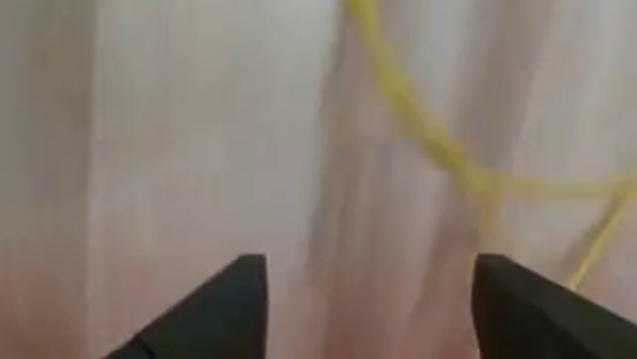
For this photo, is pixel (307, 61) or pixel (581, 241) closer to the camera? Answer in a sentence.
Pixel (307, 61) is nearer the lens.
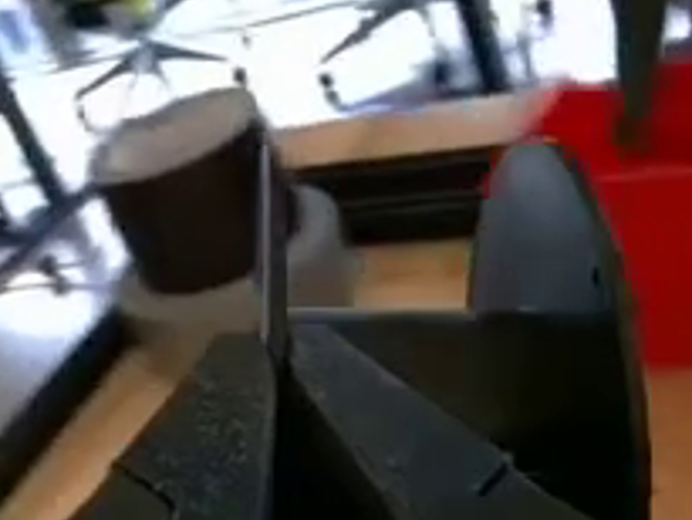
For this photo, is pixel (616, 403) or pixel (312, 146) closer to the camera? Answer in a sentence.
Pixel (616, 403) is nearer the lens.
